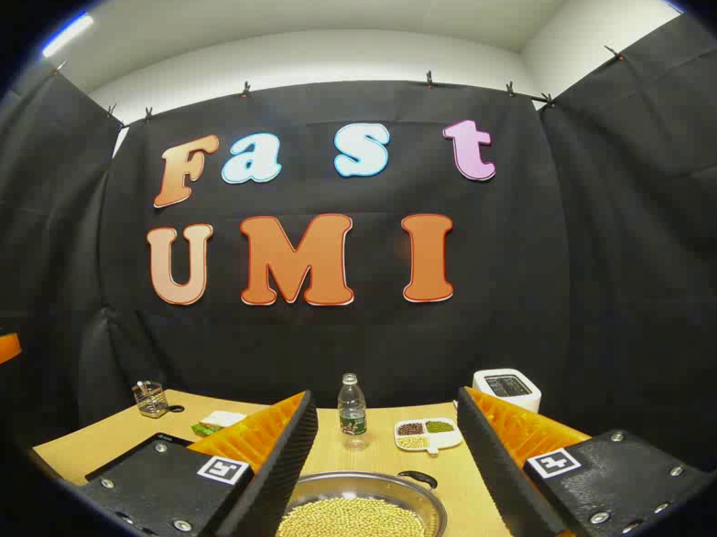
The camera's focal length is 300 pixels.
1. I need to know: is the white appliance over 0.2 m from the camera? (Y/N)
Don't guess: give "absent" if it isn't shown.
Y.
2. Distance from the surface at column 442, row 158 to the surface at column 130, row 306, in m? Just the number.
1.473
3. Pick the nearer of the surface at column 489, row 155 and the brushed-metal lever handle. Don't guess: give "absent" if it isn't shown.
absent
4. What's the camera's distance to the surface at column 523, row 263, in m? Just the number.
0.986
5. Which of these two is further from the camera: the surface at column 550, row 116, the small black handle at pixel column 419, row 477? Don't guess: give "absent" if it isn't shown.
surface at column 550, row 116
